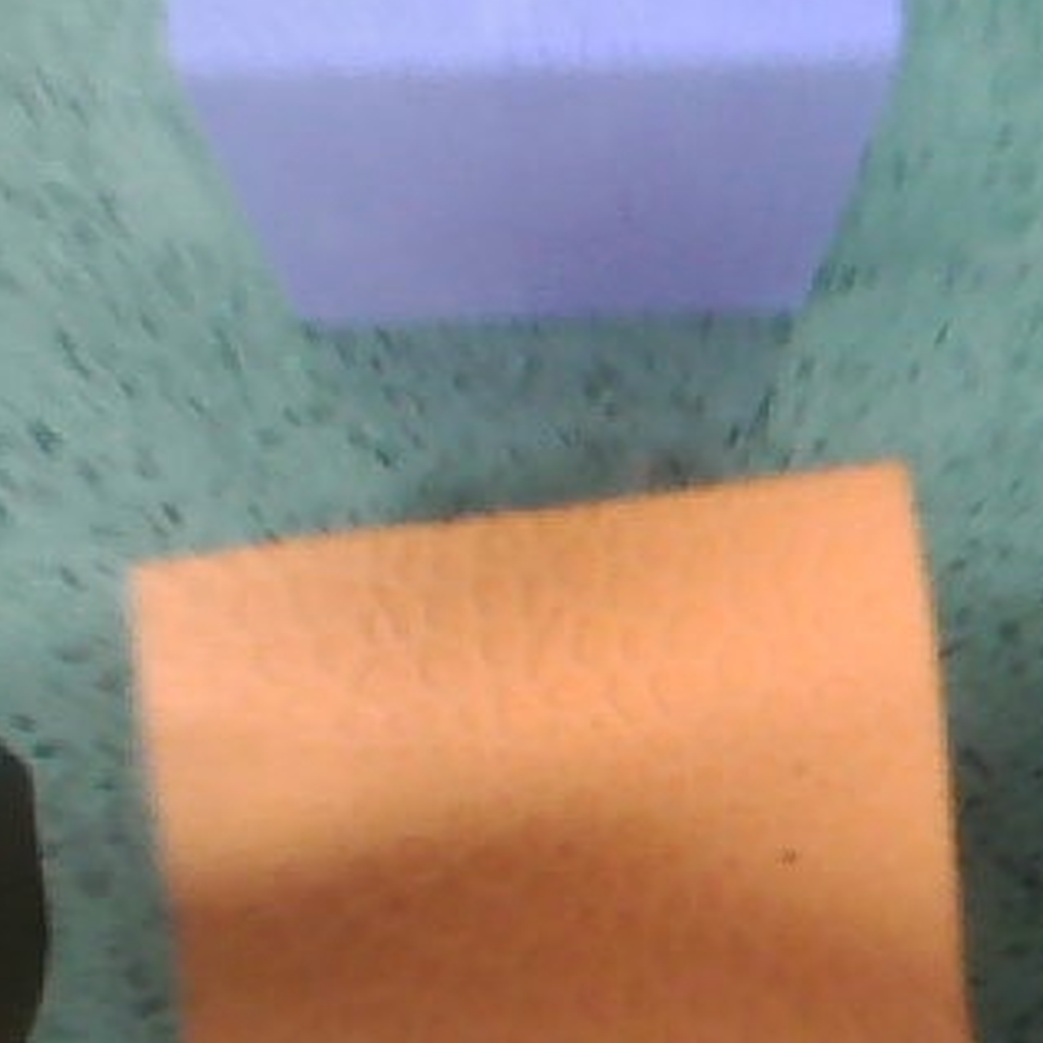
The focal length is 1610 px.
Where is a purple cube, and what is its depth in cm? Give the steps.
Pixel: (539, 8)
Edges: (169, 29), (899, 29)
Size in the image = 899 - 169 = 730 px
Actual size: about 6.0 cm
Depth = focal length * actual size / size in the image = 1610 * 6.0 / 730 = 13.2 cm
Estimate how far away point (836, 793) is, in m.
0.117
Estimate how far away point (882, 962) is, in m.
0.114
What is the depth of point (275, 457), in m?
0.186
